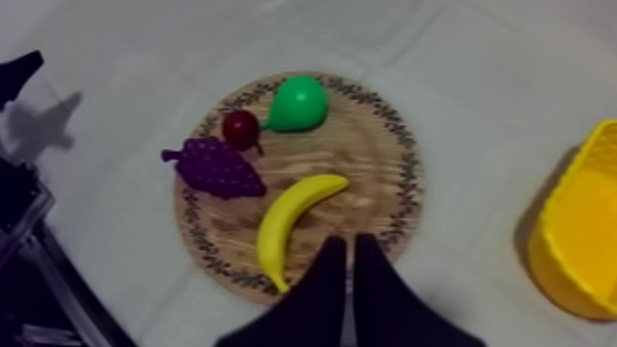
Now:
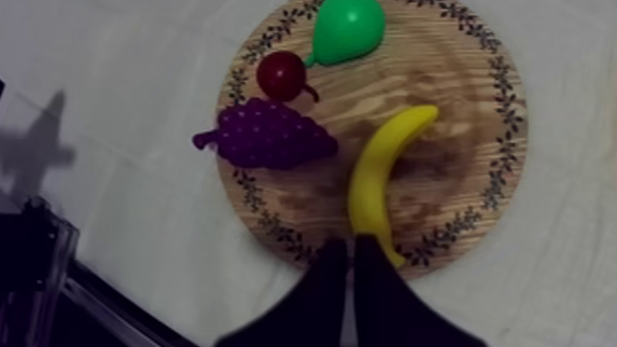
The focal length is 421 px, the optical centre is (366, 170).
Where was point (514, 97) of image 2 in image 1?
[414, 186]
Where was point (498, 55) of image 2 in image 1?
[410, 151]
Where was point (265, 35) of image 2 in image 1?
[239, 97]
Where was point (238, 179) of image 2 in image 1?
[185, 195]
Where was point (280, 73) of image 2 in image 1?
[238, 125]
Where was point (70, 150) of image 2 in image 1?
[70, 138]
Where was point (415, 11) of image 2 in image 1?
[354, 106]
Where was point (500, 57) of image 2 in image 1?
[411, 153]
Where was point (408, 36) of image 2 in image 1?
[345, 123]
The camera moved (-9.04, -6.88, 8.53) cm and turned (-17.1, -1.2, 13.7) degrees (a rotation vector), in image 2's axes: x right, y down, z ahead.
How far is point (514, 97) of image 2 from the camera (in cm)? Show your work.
In image 1: (414, 186)
Lens distortion: too large to triangulate
Depth by eye ≈ 38.2 cm
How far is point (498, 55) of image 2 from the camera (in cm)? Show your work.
In image 1: (410, 151)
Lens distortion: too large to triangulate
Depth by eye ≈ 38.8 cm
